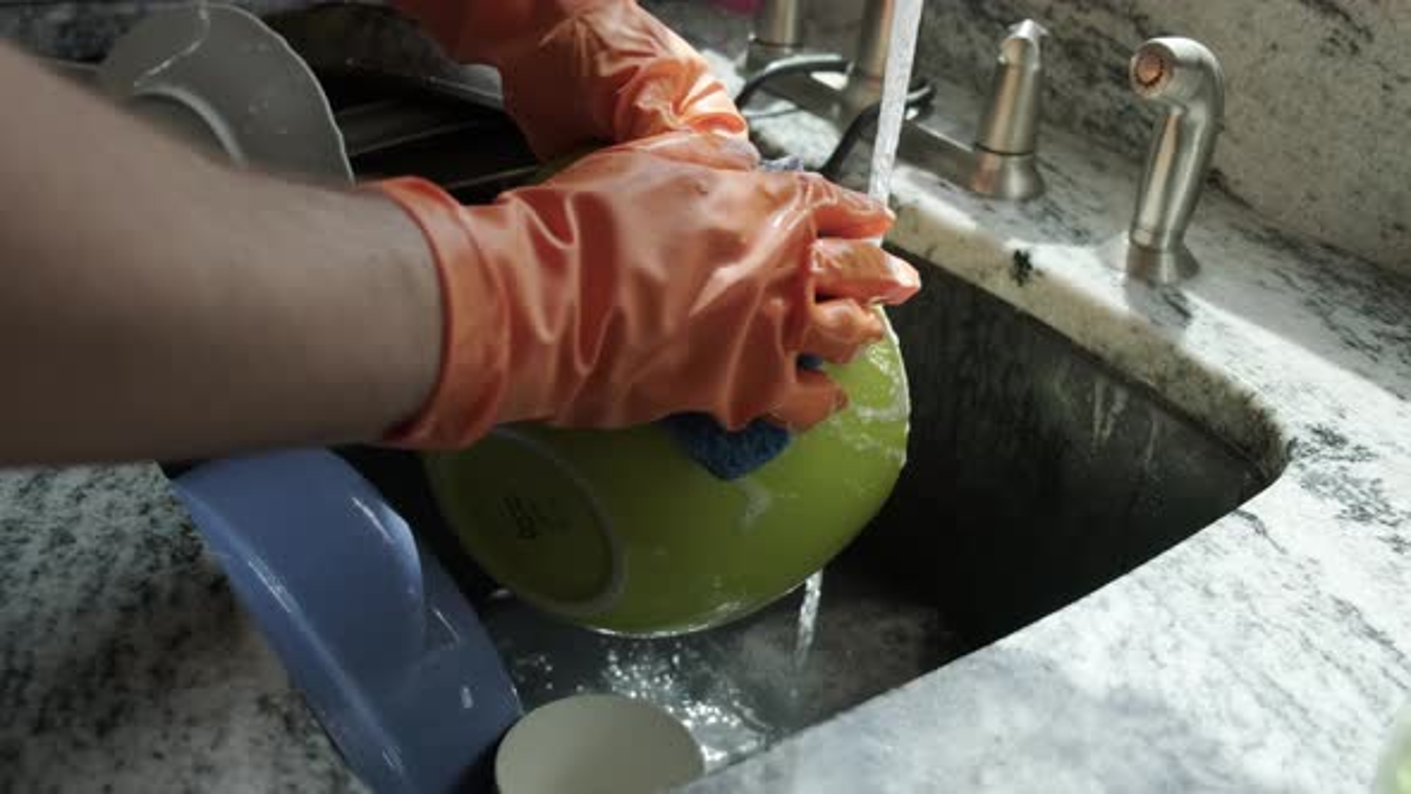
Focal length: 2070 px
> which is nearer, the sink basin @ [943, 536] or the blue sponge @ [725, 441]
blue sponge
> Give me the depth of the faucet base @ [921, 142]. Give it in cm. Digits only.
119.7
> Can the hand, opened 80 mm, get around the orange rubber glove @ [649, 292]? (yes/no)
No.
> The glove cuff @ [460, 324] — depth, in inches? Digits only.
28.4
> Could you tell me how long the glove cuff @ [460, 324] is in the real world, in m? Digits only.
0.092
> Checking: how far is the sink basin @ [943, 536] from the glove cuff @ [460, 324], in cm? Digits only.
51.6
